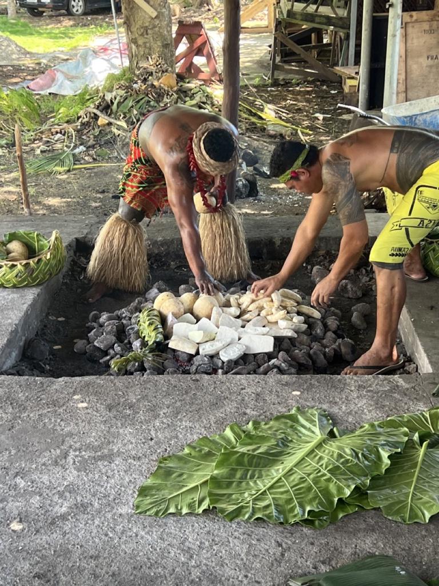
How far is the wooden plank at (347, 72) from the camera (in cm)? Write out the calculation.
Endpoints: (333, 69), (359, 69)
Actual size ≈ 35.1 cm
Apparent size = 359 - 333 = 26 px
Focal length ≈ 650 px
Depth = focal length * actual size / apparent size = 650 * 35.1 / 26 = 877.5 cm
